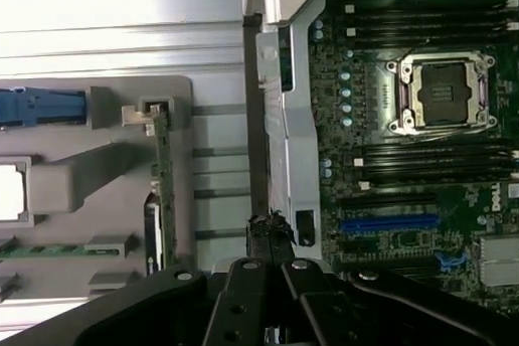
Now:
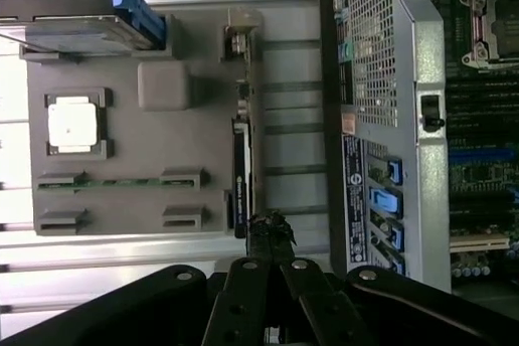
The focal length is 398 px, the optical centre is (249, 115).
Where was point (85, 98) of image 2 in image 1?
[13, 166]
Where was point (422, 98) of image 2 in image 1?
[297, 213]
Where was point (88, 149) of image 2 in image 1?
[15, 217]
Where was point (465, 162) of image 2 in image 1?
[391, 229]
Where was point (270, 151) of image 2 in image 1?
[199, 215]
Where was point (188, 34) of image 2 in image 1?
[116, 101]
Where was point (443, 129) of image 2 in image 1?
[317, 244]
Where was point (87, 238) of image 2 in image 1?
[18, 302]
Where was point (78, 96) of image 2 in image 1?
[5, 164]
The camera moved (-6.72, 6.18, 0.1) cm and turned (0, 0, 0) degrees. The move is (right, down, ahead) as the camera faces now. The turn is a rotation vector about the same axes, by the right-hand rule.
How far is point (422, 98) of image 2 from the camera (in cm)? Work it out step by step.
Match in image 1: (297, 213)
Lens distortion: small
Corrected for the turn = (297, 213) rotated by (0, 0, 0) degrees = (297, 213)
Disparity in x = 297 - 422 = -125 px
Pixels from centre = 297 - 249 = 48 px
Depth = (focal length * move right - pixels from centre * move ahead) / disparity = (398 * (-6.72) - 48 * 0.1) / (-125) = (-2674.56 - 4.8) / (-125) = -2679.36 / (-125) = 21.4 cm
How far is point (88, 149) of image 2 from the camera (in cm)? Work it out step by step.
Match in image 1: (15, 217)
Lens distortion: small
Corrected for the turn = (15, 217) rotated by (0, 0, 0) degrees = (15, 217)
Disparity in x = 15 - 88 = -73 px
Pixels from centre = 15 - 249 = -234 px
Depth = (focal length * move right - pixels from centre * move ahead) / disparity = (398 * (-6.72) - (-234) * 0.1) / (-73) = (-2674.56 - (-23.4)) / (-73) = -2651.16 / (-73) = 36.3 cm
